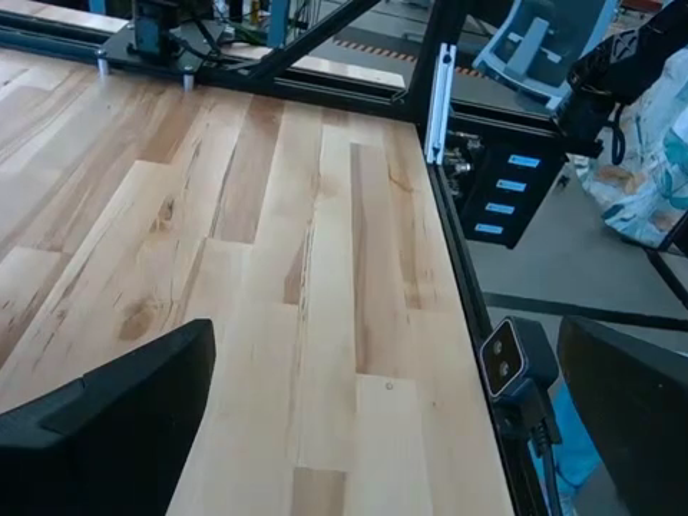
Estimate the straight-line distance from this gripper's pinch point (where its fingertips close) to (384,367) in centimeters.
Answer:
23.7

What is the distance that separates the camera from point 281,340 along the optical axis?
0.337 meters

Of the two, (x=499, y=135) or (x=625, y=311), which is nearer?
(x=499, y=135)

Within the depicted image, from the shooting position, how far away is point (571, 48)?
2.126m

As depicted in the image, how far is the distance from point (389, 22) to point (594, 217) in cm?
205.1

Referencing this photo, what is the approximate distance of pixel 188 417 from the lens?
9.3 cm

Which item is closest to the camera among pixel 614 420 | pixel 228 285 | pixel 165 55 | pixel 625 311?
pixel 614 420

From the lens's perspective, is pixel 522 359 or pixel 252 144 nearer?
pixel 522 359

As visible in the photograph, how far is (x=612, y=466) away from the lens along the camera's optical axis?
0.289 feet

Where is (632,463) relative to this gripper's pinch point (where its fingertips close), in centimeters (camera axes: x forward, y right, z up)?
(-2.7, 4.2, -1.7)

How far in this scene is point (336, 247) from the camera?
0.428m

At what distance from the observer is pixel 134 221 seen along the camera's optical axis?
1.315 ft

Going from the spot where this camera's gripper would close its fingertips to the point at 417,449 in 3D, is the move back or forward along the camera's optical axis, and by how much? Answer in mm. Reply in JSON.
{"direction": "forward", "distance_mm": 186}

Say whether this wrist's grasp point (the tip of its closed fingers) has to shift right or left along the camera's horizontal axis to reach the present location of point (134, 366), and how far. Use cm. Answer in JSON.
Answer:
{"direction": "left", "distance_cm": 4.7}

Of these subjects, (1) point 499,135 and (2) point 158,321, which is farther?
(1) point 499,135

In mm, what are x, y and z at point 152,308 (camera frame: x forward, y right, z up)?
(336, -139, -37)

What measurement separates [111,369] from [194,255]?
0.317 m

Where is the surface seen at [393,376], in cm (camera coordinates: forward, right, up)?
(33.4, 3.6, -8.5)

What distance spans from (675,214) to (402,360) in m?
2.368

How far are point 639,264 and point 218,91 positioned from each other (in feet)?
7.242

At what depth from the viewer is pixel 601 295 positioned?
6.300 ft

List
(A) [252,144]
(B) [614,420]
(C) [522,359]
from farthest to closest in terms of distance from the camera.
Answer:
(A) [252,144]
(C) [522,359]
(B) [614,420]

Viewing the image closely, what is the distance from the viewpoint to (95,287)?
0.340 meters

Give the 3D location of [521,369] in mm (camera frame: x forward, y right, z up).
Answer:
(299, 115, -72)

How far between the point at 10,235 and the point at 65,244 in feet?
0.134

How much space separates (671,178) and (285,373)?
7.630 ft

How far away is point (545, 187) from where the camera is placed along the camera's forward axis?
0.721 m
